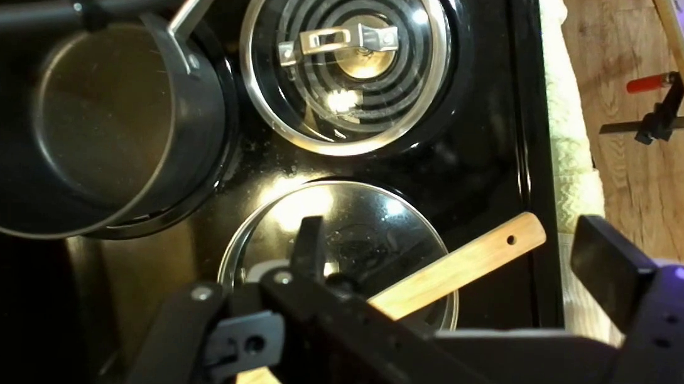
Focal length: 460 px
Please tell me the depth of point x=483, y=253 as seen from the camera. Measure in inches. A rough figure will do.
About 13 in.
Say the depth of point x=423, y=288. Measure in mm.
About 329 mm.
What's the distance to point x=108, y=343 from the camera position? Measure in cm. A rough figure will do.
About 47 cm.
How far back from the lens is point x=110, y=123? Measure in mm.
About 427 mm.
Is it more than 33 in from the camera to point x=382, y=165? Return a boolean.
False
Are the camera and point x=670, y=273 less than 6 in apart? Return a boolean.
True
